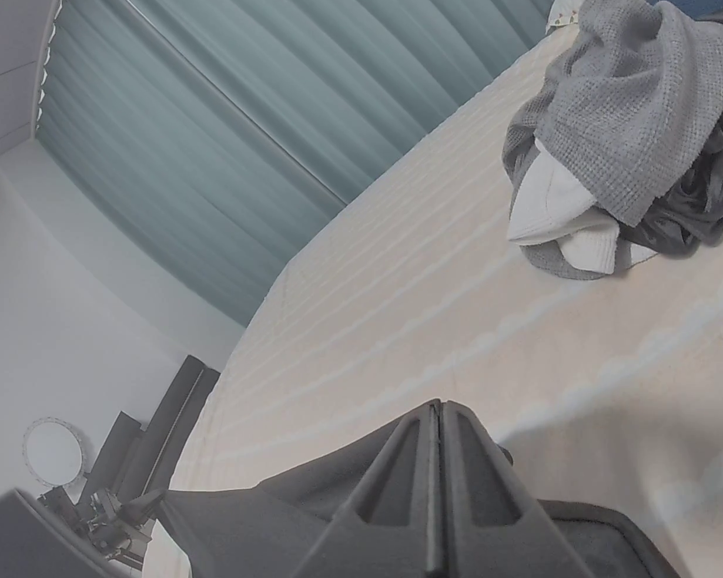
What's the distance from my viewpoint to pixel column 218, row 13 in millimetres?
1085
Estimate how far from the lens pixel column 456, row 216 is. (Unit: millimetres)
412
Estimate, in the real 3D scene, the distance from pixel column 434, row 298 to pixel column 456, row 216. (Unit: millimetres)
148
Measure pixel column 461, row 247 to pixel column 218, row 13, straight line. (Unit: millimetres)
1669
